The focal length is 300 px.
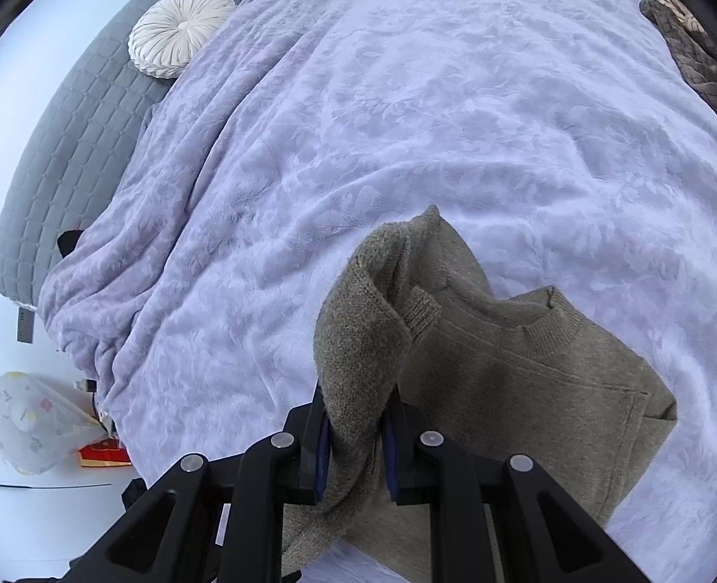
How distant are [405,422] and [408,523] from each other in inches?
8.36

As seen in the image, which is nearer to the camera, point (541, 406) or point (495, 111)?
point (541, 406)

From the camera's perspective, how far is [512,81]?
0.823 ft

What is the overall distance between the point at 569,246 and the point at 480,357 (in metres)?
0.12

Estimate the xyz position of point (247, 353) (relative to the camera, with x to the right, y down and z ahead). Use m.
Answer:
(-0.135, 0.074, 0.342)

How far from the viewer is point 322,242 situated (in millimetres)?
325

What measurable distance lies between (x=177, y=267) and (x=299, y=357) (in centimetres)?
28.6

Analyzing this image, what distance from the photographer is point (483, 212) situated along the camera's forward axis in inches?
9.45

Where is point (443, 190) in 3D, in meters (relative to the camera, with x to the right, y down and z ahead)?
(0.078, -0.094, 0.260)

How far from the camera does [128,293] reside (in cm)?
48.5

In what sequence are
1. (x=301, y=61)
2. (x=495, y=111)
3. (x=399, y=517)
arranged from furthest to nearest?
(x=301, y=61) → (x=495, y=111) → (x=399, y=517)

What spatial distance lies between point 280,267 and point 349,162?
148 millimetres

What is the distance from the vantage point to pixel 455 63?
0.29 metres

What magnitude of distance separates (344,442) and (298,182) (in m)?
0.35

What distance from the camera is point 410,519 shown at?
0.21 meters

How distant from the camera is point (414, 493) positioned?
0.06 m

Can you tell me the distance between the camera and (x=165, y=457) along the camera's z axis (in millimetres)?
380

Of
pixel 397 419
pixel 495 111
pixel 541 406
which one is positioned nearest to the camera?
pixel 397 419

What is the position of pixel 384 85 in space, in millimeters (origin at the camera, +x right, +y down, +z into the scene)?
(37, -283, 339)

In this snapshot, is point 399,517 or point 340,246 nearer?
point 399,517

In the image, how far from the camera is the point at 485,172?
236mm

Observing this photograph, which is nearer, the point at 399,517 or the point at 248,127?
the point at 399,517

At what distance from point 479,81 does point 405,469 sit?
1.277ft
